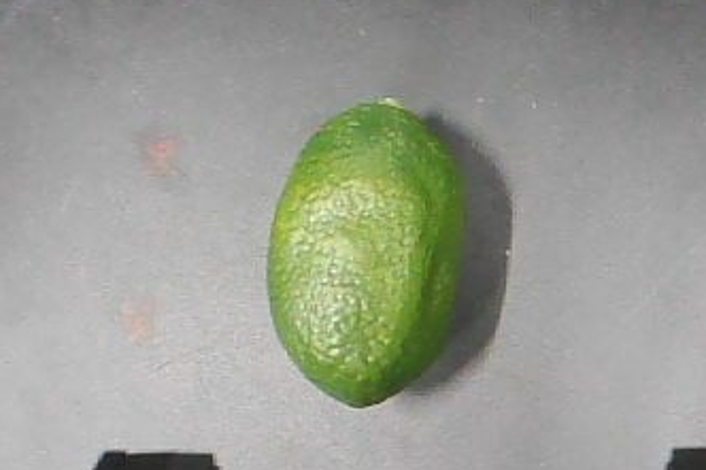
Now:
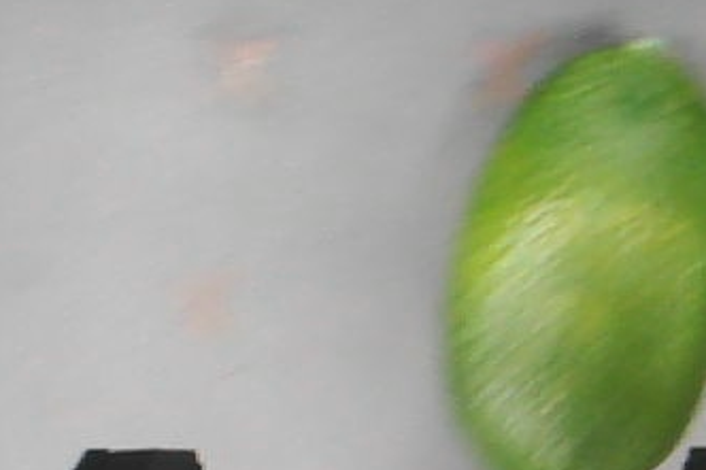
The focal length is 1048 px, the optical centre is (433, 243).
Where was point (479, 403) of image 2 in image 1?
[283, 312]
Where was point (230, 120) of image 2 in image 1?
[155, 190]
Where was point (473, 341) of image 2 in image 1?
[278, 273]
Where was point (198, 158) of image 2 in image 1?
[134, 217]
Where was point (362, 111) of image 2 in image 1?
[239, 176]
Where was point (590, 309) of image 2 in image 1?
[348, 249]
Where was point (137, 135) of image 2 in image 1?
[95, 205]
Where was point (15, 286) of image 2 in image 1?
[12, 315]
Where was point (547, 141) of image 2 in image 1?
[323, 153]
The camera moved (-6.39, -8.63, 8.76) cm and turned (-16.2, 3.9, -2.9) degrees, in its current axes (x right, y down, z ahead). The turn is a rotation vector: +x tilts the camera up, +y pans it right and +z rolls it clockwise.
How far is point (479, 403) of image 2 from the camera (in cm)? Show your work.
Same point in image 1: (283, 312)
Lens distortion: small
Without the rotation = (283, 312) rotated by (16.2, -3.9, 2.9) degrees = (209, 1)
Parallax in y = 1 - 403 = -402 px
Pixels from centre = 1 - 243 = -242 px
Depth = (focal length × move down - pixels from centre × move ahead) / parallax = (1048 × (-8.63) - (-242) × 8.76) / (-402) = (-9044.24 - (-2119.92)) / (-402) = -6924.32 / (-402) = 17.2 cm
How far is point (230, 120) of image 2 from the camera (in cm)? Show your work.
Same point in image 1: (155, 190)
Lens distortion: small
Without the rotation = (155, 190) rotated by (16.2, -3.9, 2.9) degrees = (69, -142)
Parallax in y = -142 - 120 = -262 px
Pixels from centre = -142 - 243 = -385 px
Depth = (focal length × move down - pixels from centre × move ahead) / parallax = (1048 × (-8.63) - (-385) × 8.76) / (-262) = (-9044.24 - (-3372.6)) / (-262) = -5671.64 / (-262) = 21.6 cm
